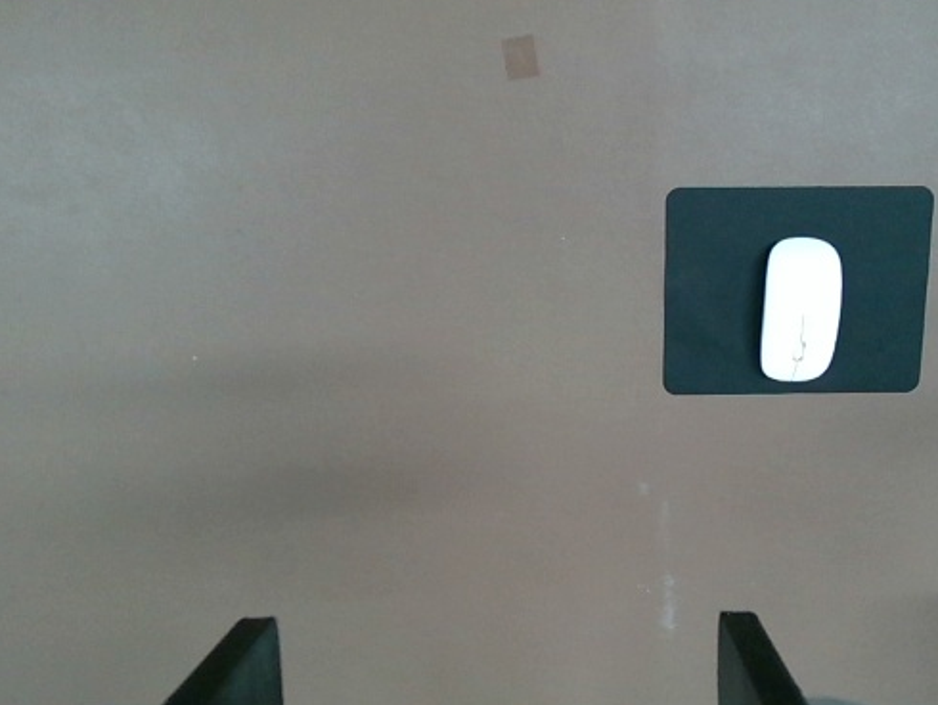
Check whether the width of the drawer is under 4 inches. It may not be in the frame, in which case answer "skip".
skip
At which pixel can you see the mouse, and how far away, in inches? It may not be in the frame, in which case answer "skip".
(803, 309), 22.7 inches
